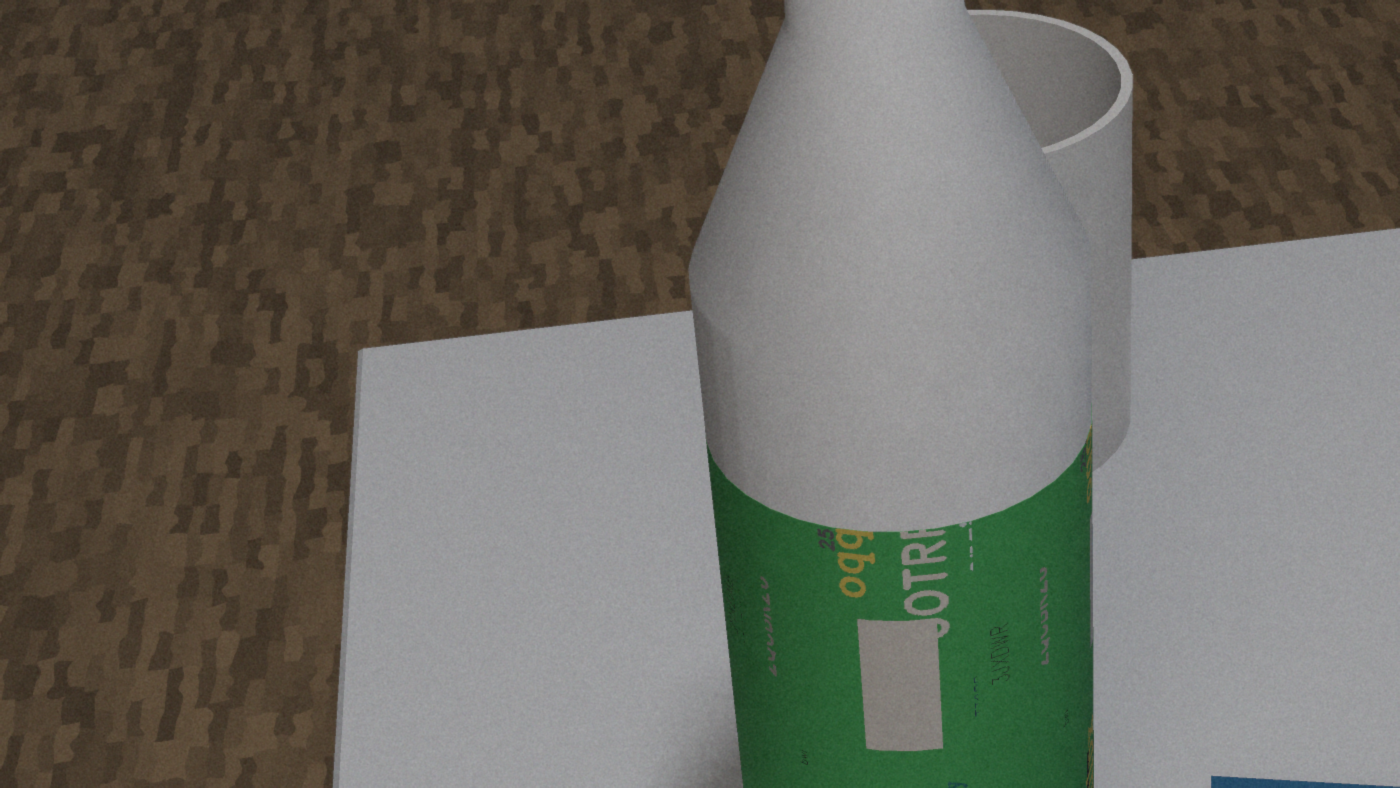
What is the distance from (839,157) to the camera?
459 mm

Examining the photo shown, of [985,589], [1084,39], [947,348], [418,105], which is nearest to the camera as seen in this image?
[947,348]

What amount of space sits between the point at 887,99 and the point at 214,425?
2.07 meters

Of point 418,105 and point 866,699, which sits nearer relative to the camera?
point 866,699

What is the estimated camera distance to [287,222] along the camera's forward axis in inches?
108.84

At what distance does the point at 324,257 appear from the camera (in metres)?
2.70

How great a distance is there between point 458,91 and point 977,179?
2553 millimetres

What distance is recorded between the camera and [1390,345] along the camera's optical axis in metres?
0.78

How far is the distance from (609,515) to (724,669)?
0.08 meters

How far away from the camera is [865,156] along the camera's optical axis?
457 mm

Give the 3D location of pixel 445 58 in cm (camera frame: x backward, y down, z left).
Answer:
(-304.7, -39.0, 29.6)

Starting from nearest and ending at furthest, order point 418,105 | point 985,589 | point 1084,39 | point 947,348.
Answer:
1. point 947,348
2. point 985,589
3. point 1084,39
4. point 418,105

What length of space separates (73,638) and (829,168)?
1857mm

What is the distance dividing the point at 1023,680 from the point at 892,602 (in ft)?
0.12

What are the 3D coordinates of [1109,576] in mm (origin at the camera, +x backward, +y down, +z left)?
(-705, 49, -110)

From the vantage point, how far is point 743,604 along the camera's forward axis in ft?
1.70

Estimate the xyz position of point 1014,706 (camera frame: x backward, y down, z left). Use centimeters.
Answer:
(-51.5, 6.1, -6.2)

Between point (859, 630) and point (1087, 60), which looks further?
point (1087, 60)

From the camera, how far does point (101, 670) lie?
7.142 ft

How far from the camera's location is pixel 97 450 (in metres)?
2.44

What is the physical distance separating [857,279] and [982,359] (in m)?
0.03

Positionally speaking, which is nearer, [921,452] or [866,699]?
[921,452]

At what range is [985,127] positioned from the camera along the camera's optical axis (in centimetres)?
46.3
